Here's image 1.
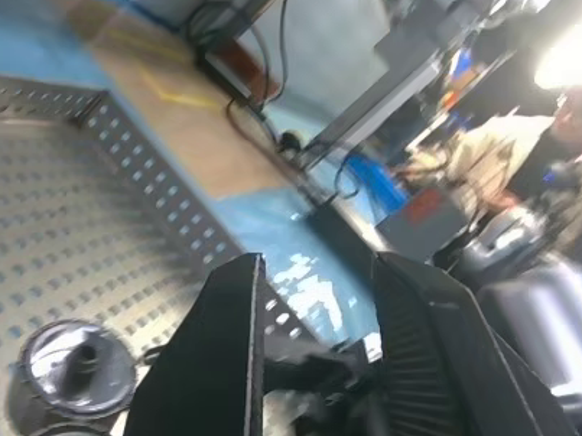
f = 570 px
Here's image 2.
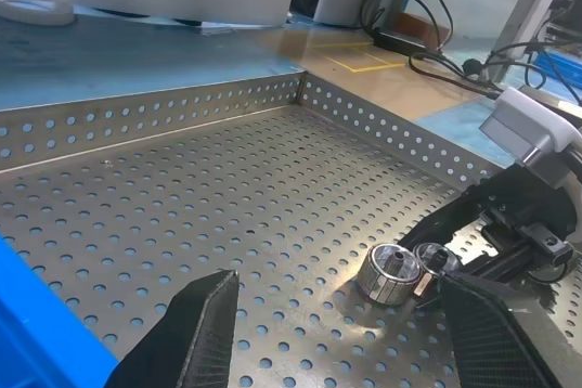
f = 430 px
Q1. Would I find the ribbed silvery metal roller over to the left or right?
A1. Right.

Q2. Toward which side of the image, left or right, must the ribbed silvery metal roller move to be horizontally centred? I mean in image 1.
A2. Right.

